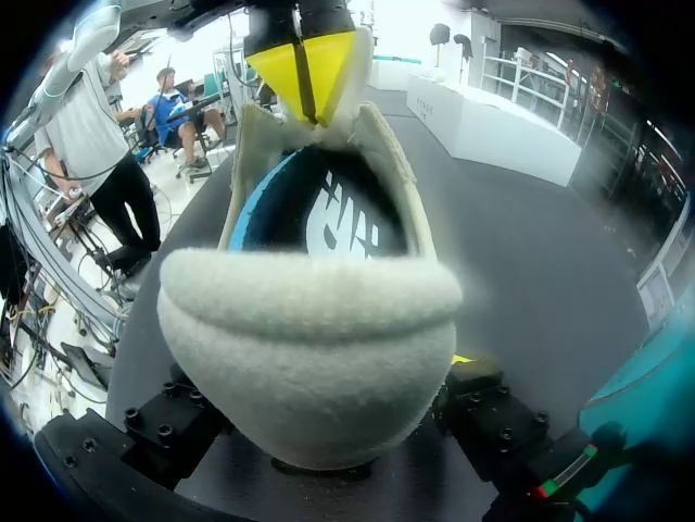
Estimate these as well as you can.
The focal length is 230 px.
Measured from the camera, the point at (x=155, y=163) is 253.4 cm away.
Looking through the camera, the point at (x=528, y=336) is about 12.1 cm away.
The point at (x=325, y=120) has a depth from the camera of 7.3 cm.
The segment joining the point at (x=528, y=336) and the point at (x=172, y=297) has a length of 19.8 cm.
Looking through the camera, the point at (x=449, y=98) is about 26.2 cm away.
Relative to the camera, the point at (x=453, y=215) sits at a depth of 20.4 cm.
